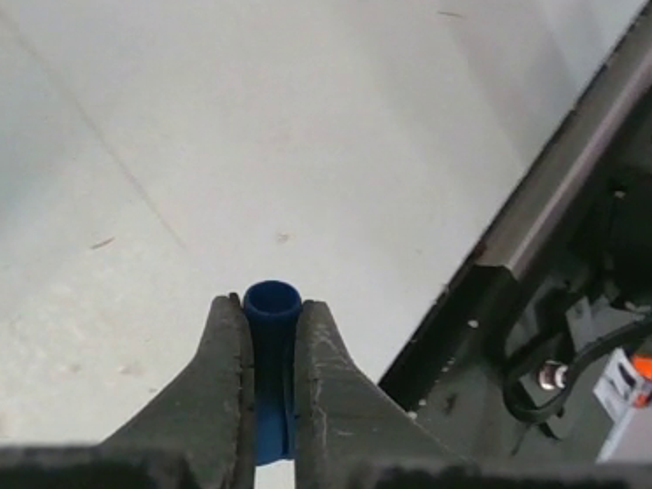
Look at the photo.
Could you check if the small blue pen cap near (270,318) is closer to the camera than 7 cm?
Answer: Nope.
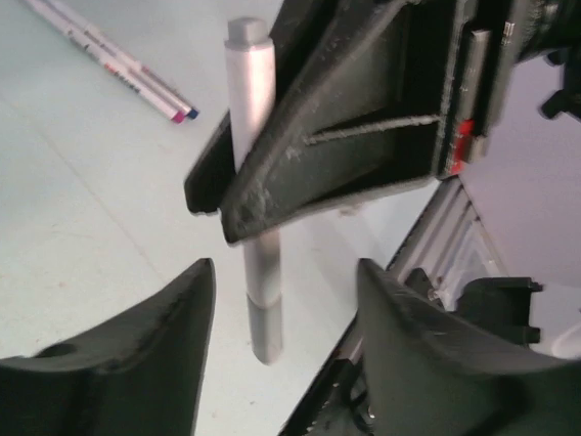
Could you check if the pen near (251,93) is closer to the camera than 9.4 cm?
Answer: Nope.
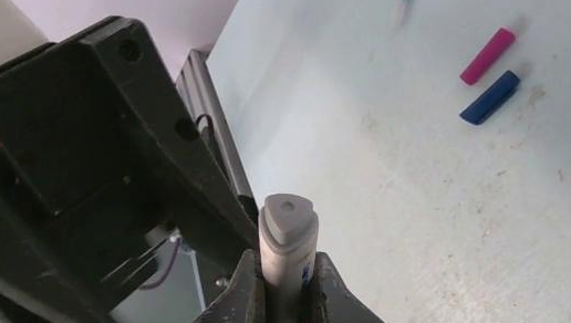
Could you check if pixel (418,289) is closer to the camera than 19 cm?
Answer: Nope.
